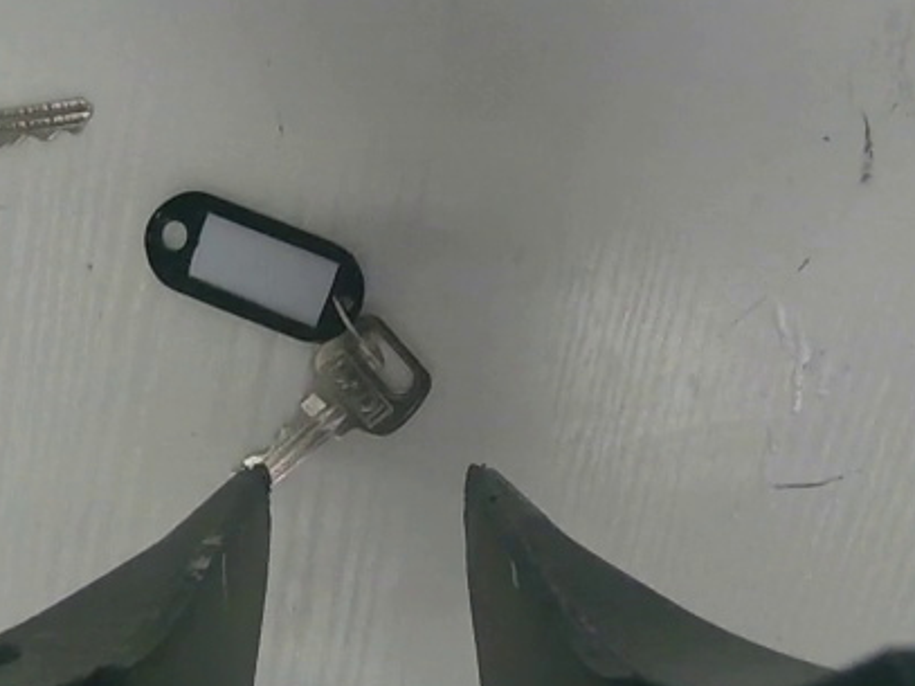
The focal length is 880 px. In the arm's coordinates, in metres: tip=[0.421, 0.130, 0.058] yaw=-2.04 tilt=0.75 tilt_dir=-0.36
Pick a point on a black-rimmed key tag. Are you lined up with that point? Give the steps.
Black-rimmed key tag: pixel (252, 266)
Spot straight below the gripper: (388, 438)
Error right in the picture ≈ -0.029 m
Error up in the picture ≈ 0.037 m
Picture right, in the arm's axes = (cos(yaw), sin(yaw)) = (cos(-2.04), sin(-2.04)) = (-0.452, -0.892)
Picture up, in the arm's axes = (-sin(yaw), cos(yaw)) = (0.892, -0.452)
Move = error right × picture right + error up × picture up = -0.029 × (-0.452, -0.892) + 0.037 × (0.892, -0.452) = (0.046, 0.009) m
Target = tip + move = (0.421, 0.130) + (0.046, 0.009) = (0.467, 0.139) m
Distance to move = √(0.046² + 0.009²) = 0.047 m
Lined up (within 0.02 m)? 0.047 ≥ 0.02, so no
